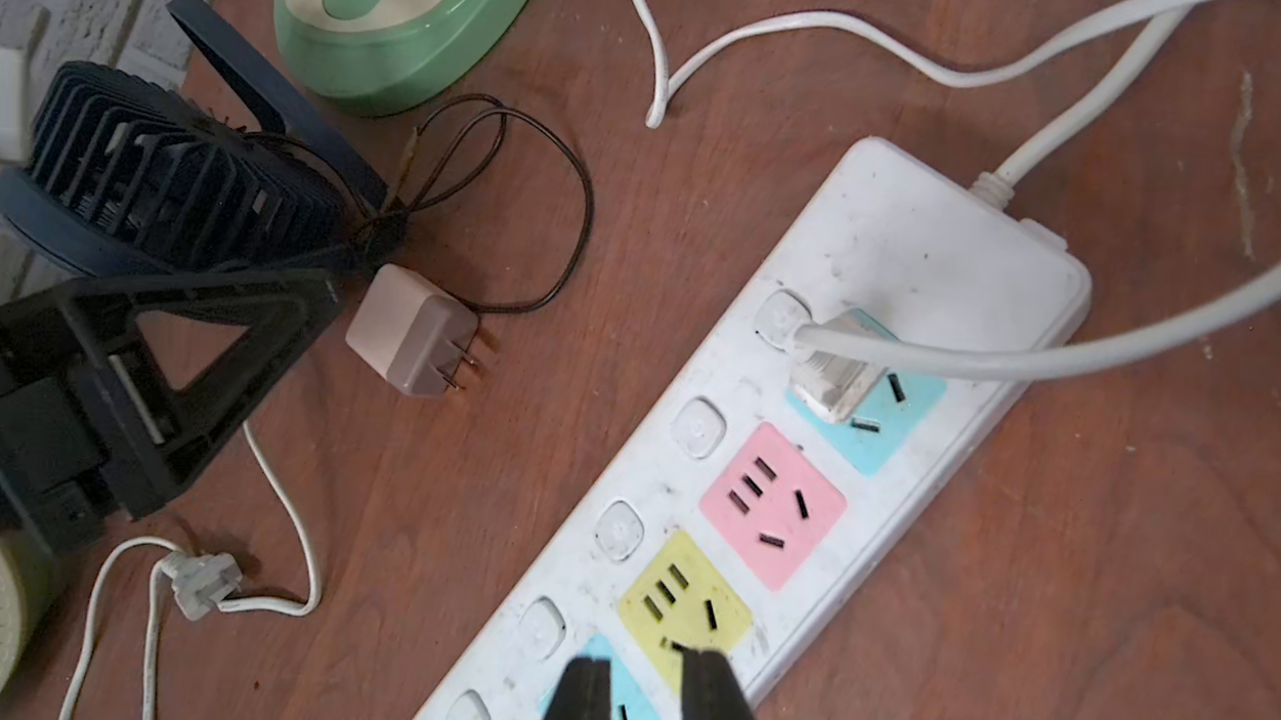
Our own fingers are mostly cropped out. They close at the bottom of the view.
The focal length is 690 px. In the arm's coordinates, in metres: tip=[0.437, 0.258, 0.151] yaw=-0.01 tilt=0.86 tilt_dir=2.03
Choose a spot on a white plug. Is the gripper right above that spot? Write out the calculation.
White plug: at (839, 369)
Where the gripper would land: (874, 601)
Error right in the picture ~ 0.004 m
Error up in the picture ~ 0.060 m
Picture right, in the arm's axes = (cos(yaw), sin(yaw)) = (cos(-0.01), sin(-0.01)) = (1.000, -0.010)
Picture up, in the arm's axes = (-sin(yaw), cos(yaw)) = (0.010, 1.000)
Move = error right * picture right + error up * picture up = 0.004 * (1.000, -0.010) + 0.060 * (0.010, 1.000) = (0.005, 0.060) m
Target = tip + move = (0.437, 0.258) + (0.005, 0.060) = (0.442, 0.318) m
Distance to move = sqrt(0.005**2 + 0.060**2) = 0.060 m
Lined up (within 0.02 m)? 0.060 >= 0.02, so no
